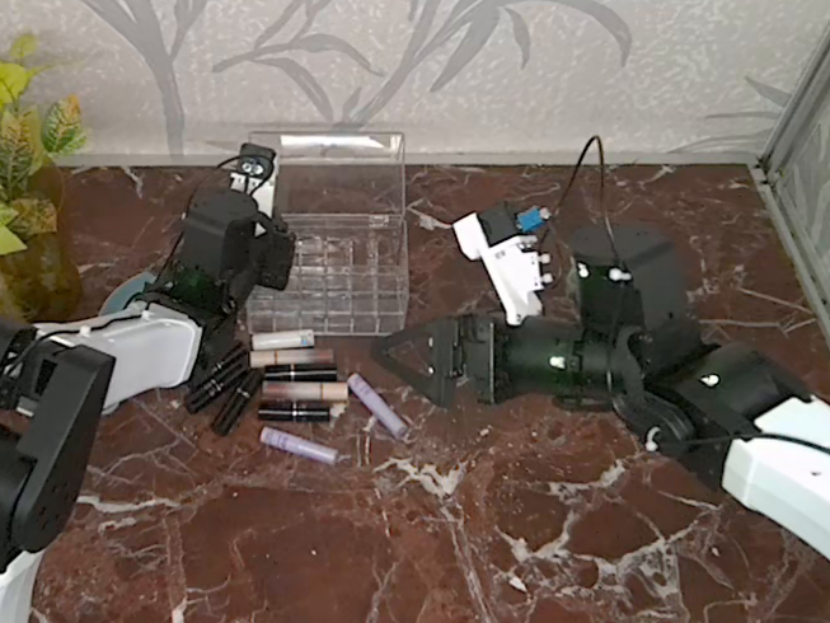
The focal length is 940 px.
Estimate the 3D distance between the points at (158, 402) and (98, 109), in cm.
41.6
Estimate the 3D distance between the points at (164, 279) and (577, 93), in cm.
64.4
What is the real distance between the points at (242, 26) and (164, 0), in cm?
9.6
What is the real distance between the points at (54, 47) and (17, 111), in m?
0.18
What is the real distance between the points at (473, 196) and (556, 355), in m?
0.58
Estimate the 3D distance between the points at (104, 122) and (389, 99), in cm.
37.3
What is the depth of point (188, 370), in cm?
76.1
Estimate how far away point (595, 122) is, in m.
1.24
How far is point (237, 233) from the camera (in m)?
0.81
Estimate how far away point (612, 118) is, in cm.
123.4
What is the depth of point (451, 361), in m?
0.66
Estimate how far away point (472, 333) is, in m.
0.67
